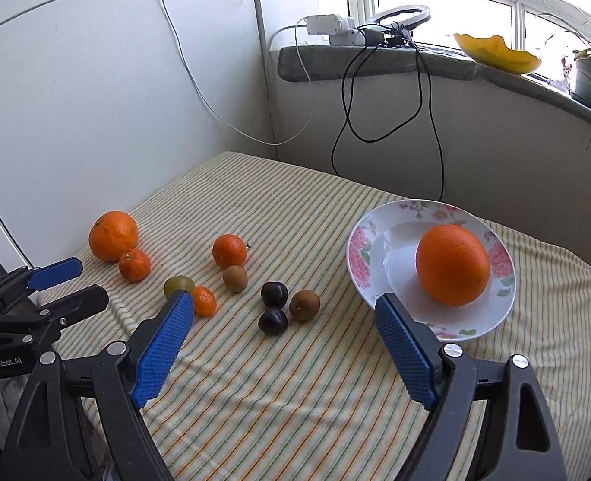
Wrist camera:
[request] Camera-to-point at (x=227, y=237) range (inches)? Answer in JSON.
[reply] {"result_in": 10.8}
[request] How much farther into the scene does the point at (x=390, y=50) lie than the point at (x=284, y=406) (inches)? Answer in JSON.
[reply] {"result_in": 8.1}
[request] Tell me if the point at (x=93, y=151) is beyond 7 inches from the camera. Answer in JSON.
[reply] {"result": true}
